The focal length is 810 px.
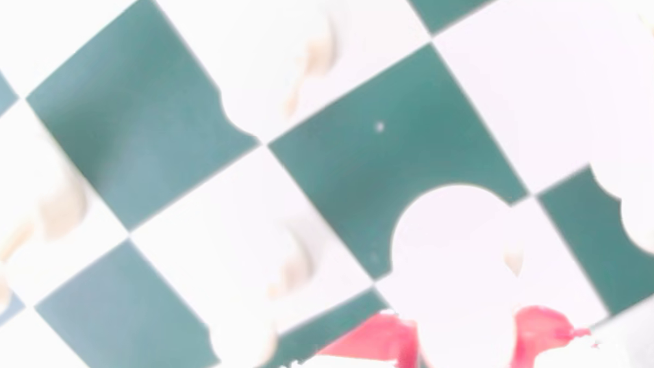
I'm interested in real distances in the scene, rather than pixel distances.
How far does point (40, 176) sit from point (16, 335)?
4.9 cm

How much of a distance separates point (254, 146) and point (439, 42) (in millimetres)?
40

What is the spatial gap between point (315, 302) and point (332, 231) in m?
0.018

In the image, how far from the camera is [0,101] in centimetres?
15.3

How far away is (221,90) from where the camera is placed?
148mm

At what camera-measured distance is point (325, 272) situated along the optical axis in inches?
6.45

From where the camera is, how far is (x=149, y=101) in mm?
150

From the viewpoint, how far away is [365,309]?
16.8 cm

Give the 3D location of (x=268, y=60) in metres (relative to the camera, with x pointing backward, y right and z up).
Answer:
(-0.121, -0.009, 0.019)

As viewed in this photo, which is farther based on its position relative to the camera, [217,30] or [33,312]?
[33,312]

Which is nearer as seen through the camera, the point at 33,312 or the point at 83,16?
the point at 83,16

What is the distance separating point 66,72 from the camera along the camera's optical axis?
14.9 centimetres

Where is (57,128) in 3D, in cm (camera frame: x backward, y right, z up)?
(-15.5, -5.6, 1.1)

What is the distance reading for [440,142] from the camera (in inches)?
5.87

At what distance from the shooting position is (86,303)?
0.174 m

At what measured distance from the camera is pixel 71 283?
6.75 inches

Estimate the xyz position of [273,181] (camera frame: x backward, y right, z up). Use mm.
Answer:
(-156, -10, 1)

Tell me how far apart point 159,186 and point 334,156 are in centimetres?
3.6

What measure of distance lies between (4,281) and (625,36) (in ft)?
0.402

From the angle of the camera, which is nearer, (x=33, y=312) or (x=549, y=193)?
(x=549, y=193)

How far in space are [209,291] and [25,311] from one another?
0.050 metres
